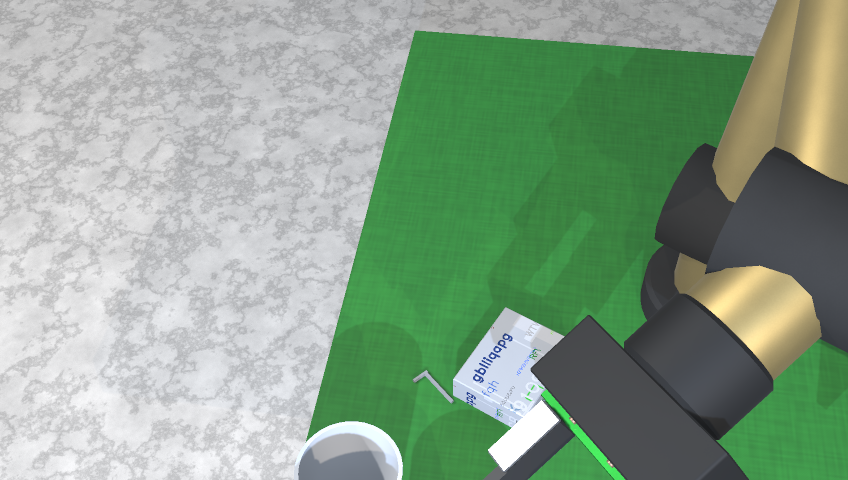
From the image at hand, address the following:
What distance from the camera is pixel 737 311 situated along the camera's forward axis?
1.603ft

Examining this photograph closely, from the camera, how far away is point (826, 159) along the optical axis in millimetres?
502

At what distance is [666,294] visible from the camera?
0.78 meters

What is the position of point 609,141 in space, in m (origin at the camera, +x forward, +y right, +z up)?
(0.953, 0.192, 0.102)

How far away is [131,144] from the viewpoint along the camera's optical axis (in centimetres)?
201.0

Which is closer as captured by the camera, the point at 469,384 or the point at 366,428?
the point at 366,428

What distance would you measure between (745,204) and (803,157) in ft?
0.16

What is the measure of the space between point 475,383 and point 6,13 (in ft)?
6.74

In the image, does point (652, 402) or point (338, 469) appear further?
point (338, 469)

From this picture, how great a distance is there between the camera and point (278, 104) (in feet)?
6.83

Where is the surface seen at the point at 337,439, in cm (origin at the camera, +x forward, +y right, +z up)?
(66.7, -6.3, -14.4)

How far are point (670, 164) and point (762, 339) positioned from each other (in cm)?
46.8

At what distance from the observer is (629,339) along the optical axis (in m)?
0.52

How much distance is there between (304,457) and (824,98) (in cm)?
40.8

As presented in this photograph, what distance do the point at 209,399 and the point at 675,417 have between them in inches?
48.47

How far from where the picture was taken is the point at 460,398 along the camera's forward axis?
0.76 metres

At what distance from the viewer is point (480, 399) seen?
0.74m

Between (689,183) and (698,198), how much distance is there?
0.045ft

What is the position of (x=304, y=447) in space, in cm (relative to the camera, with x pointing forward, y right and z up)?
(64.8, -8.4, -14.6)

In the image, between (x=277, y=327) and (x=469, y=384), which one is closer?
(x=469, y=384)

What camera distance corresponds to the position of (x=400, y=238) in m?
0.88

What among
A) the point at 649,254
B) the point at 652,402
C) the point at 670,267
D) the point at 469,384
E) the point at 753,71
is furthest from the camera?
the point at 649,254

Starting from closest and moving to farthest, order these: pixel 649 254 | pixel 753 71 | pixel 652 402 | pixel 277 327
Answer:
pixel 652 402 → pixel 753 71 → pixel 649 254 → pixel 277 327
